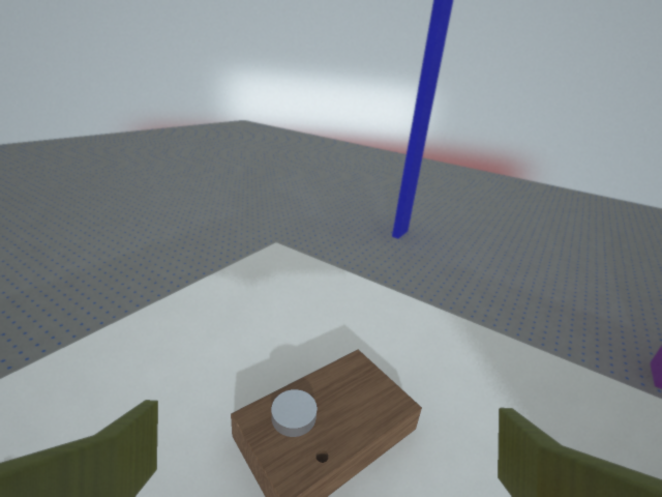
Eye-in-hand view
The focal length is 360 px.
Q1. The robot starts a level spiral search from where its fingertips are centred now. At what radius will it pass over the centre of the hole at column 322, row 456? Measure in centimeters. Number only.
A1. 5.4

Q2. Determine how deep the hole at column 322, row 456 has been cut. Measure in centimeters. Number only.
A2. 0.8

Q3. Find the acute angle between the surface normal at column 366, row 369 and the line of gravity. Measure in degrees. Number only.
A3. 0

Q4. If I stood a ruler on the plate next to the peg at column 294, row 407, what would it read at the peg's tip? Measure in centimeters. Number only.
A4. 0.8

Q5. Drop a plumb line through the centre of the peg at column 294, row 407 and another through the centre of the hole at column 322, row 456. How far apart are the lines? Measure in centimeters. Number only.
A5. 3.0

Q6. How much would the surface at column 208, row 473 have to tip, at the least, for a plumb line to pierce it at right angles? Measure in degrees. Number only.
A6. 0

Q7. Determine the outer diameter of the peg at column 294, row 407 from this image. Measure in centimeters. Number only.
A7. 2.7

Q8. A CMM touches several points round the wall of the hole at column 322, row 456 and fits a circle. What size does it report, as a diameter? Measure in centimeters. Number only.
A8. 0.7

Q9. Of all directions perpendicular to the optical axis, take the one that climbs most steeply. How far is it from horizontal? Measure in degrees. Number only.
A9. 63

